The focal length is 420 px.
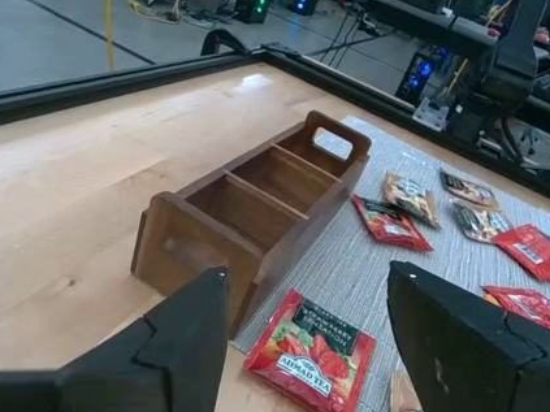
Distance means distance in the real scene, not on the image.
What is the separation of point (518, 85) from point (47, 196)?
639 mm

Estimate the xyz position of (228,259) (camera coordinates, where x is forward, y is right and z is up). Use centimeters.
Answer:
(23.5, -2.6, -3.0)

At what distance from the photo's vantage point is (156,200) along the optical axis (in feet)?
0.78

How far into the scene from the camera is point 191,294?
8.6cm

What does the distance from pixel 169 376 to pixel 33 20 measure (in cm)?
345.2

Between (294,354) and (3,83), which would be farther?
(3,83)

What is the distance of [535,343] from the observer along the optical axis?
0.06 meters

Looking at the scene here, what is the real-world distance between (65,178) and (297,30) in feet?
13.95

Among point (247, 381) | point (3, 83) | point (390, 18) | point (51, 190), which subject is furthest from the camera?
point (3, 83)

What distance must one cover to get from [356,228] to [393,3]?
3.075 feet

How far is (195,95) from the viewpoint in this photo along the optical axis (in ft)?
1.73

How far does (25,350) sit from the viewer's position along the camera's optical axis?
0.20 metres

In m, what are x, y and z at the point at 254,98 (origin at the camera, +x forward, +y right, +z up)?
(0.589, -0.030, 0.151)

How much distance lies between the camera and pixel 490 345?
0.07 metres

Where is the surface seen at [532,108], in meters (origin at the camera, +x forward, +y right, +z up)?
(1.040, 0.634, 0.241)

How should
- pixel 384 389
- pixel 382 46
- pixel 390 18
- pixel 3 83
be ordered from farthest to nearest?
pixel 382 46
pixel 3 83
pixel 390 18
pixel 384 389

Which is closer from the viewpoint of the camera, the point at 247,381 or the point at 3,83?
the point at 247,381

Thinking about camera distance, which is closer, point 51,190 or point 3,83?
point 51,190

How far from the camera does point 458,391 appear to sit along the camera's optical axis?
0.07m

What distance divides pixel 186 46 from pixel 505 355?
3668 mm

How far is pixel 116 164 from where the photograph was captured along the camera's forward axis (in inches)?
13.82

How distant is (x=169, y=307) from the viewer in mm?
79

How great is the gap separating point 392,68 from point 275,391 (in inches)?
148.26
